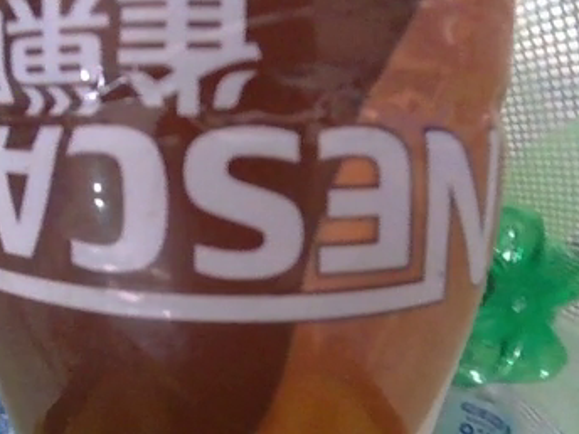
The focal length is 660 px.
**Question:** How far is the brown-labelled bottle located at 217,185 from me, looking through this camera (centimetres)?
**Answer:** About 5.1 cm

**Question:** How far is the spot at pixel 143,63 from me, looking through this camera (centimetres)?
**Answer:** About 5.0 cm

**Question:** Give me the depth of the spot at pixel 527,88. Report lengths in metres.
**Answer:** About 0.189 m

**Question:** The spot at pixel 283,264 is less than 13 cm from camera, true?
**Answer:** Yes

